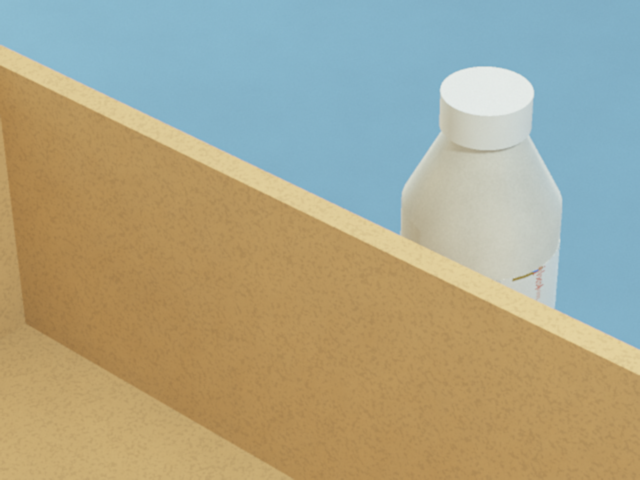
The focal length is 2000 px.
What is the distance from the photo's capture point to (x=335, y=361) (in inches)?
25.61

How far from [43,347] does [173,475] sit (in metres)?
0.09

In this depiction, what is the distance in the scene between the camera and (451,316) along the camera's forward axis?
602mm

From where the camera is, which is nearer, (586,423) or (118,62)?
(586,423)

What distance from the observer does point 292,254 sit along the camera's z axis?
2.098 feet

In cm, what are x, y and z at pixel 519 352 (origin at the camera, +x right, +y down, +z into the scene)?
(5.9, 3.3, 58.9)

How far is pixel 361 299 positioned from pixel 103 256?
0.12 metres

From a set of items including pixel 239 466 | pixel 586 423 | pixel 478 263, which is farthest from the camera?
pixel 239 466

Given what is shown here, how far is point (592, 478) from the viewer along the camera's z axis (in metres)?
0.59

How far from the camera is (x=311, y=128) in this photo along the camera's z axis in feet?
2.91

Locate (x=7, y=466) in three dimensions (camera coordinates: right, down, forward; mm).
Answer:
(-110, 80, 704)

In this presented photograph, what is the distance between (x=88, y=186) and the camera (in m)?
0.70

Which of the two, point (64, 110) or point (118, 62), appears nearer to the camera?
point (64, 110)

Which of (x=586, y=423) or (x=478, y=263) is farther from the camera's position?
(x=478, y=263)

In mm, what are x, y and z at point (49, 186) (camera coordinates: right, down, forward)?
(-97, -19, 715)

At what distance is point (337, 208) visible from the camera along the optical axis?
0.63 metres

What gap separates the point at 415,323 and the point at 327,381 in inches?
2.18

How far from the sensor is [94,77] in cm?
92.3

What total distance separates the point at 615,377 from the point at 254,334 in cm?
15.0

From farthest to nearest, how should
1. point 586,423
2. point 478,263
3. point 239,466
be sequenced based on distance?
point 239,466 → point 478,263 → point 586,423

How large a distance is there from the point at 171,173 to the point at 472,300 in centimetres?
12.4

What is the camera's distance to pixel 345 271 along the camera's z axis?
626mm

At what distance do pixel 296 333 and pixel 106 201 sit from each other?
0.09 meters
